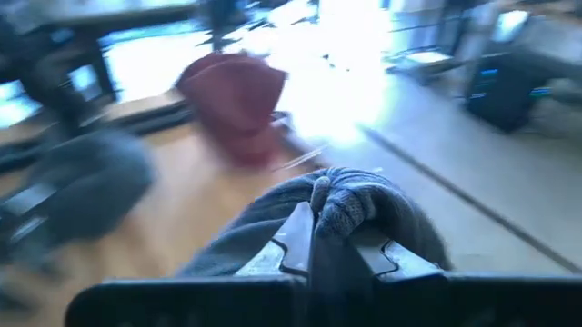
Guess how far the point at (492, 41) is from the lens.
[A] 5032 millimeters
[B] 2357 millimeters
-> B
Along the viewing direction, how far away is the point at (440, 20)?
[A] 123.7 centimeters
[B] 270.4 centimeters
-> B
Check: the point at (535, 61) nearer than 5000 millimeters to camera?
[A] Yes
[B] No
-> A
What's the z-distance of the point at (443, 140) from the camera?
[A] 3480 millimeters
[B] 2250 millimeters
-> B
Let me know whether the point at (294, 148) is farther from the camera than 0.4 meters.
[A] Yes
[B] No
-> A
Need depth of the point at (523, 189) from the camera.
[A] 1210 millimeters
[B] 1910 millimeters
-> B
